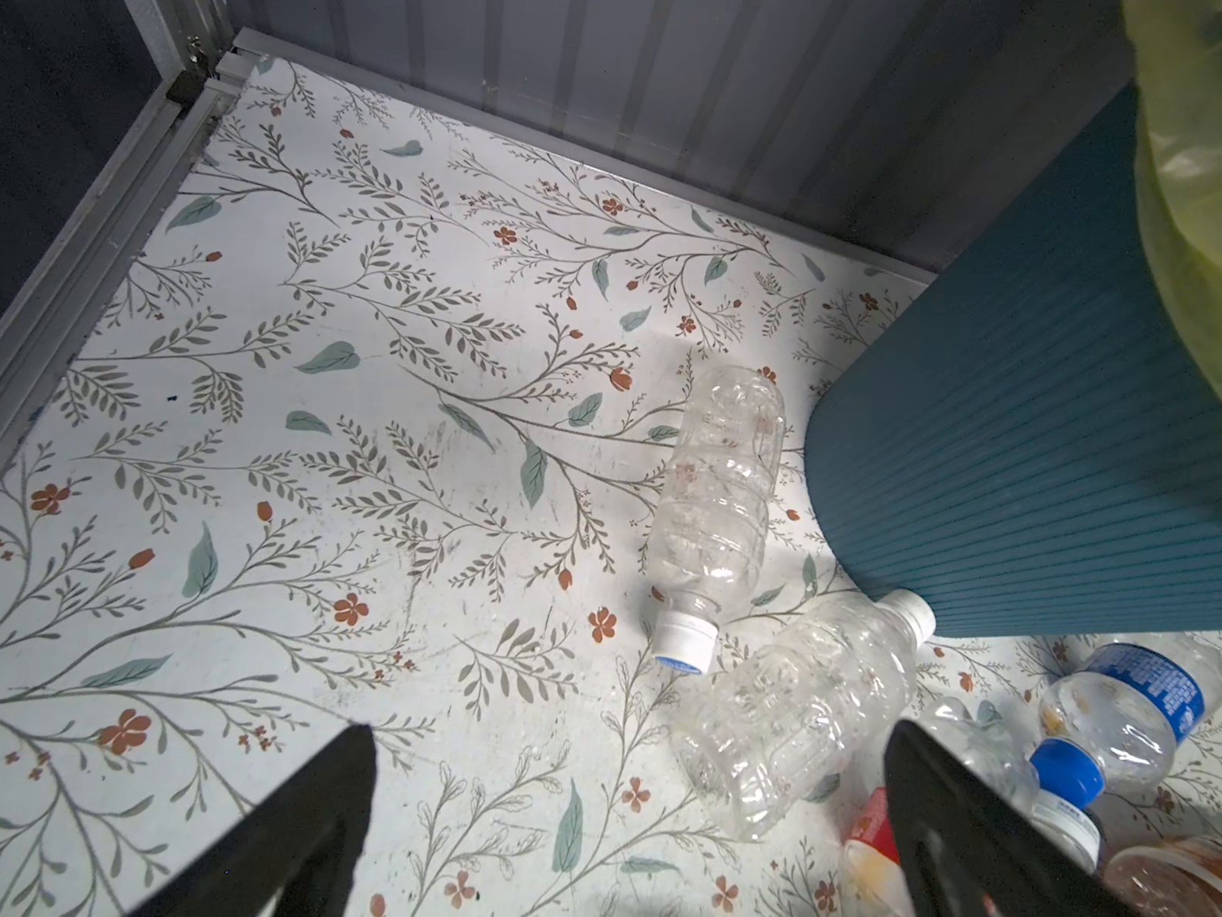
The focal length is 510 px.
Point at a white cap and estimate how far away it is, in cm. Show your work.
Location: (685, 638)
Edge pixels: (653, 635), (714, 650)
Span in the image = √((714 − 653)² + (650 − 635)²) = 63 px
True span ≈ 3.2 cm
Distance from the camera = focal length × true span ÷ span in the image = 510 × 3.2 ÷ 63 = 25.9 cm
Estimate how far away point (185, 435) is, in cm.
25.8
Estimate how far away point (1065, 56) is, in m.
0.359
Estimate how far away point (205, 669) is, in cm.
22.7
